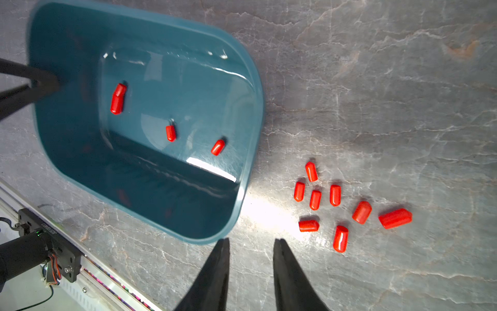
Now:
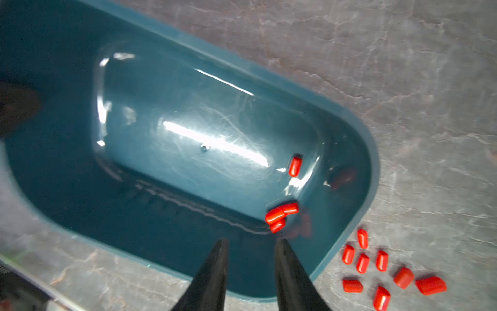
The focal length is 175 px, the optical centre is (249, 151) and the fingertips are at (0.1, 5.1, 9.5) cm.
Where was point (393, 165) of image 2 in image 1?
[334, 87]
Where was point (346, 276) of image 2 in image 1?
[303, 216]
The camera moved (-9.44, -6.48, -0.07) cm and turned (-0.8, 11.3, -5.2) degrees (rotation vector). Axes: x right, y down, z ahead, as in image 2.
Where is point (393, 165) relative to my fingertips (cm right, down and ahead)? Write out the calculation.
Same point in image 1: (334, 87)
Lens distortion: small
With the camera's turn undone = (334, 87) rotated by (0.8, -11.3, 5.2) degrees = (300, 95)
Shift in x = 300 - 393 = -93 px
Pixels from centre = 300 - 249 = 51 px
Depth = (focal length * move right - pixels from centre * move ahead) / shift = (175 * (-9.44) - 51 * (-0.07)) / (-93) = (-1652 - (-3.57)) / (-93) = -1648.43 / (-93) = 17.7 cm
Right of the camera = (x - centre x) * depth / focal length = (393 - 249) * 17.7 / 175 = 14.6 cm
Down from the camera = (y - centre y) * depth / focal length = (165 - 151) * 17.7 / 175 = 1.4 cm
Offset = (right, down, depth) - fingertips = (14.6, 1.4, 17.7) - (0.1, 5.1, 9.5) = (14.5, -3.7, 8.2) cm
Between the fingers? no
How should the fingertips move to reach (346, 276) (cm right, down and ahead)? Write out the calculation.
Same point in image 1: (303, 216)
Lens distortion: small
With the camera's turn undone = (303, 216) rotated by (0.8, -11.3, 5.2) degrees = (261, 214)
Shift in x = 261 - 346 = -85 px
Pixels from centre = 261 - 249 = 12 px
Depth = (focal length * move right - pixels from centre * move ahead) / shift = (175 * (-9.44) - 12 * (-0.07)) / (-85) = (-1652 - (-0.84)) / (-85) = -1651.16 / (-85) = 19.4 cm
Right of the camera ~ 10.8 cm
Down from the camera ~ 12.9 cm
Offset = (right, down, depth) - fingertips = (10.8, 12.9, 19.4) - (0.1, 5.1, 9.5) = (10.7, 7.8, 9.9) cm
Between the fingers? no
